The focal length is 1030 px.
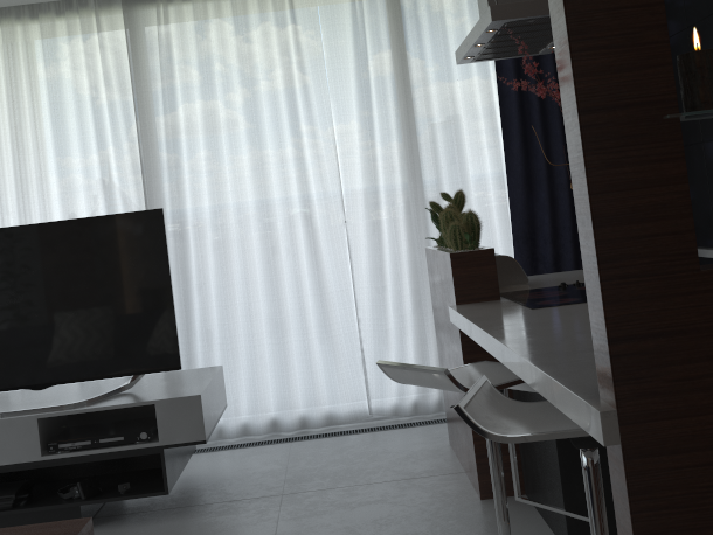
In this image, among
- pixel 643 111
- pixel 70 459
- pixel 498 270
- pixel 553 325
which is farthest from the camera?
pixel 498 270

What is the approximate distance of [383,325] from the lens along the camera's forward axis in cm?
579

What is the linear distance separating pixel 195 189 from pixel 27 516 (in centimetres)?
209

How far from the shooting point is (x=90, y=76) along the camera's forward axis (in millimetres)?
5707

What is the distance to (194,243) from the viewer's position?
579 centimetres

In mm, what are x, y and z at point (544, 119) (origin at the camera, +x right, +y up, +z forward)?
(1048, 826, 5742)

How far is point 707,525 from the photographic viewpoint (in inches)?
72.1

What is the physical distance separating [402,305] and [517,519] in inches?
84.4

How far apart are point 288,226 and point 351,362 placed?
843mm

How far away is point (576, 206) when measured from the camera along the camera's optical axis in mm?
1894

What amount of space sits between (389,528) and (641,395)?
2217mm

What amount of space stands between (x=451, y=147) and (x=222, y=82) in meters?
1.34

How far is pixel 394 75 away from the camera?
579 cm

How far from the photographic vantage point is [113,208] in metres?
5.77

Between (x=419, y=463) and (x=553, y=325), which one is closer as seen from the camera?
(x=553, y=325)

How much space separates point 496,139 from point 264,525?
8.63 ft

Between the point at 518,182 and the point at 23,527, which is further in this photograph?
the point at 518,182

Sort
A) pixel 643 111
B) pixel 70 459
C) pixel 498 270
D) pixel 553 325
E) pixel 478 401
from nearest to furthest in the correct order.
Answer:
pixel 643 111 → pixel 478 401 → pixel 553 325 → pixel 70 459 → pixel 498 270

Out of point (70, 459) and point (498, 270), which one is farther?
point (498, 270)

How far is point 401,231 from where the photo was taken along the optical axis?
5.84 m

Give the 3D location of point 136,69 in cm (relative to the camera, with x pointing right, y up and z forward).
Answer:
(-124, 112, 573)

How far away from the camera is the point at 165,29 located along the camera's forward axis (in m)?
5.68

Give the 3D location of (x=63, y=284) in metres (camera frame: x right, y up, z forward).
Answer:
(-1.26, -0.07, 4.45)
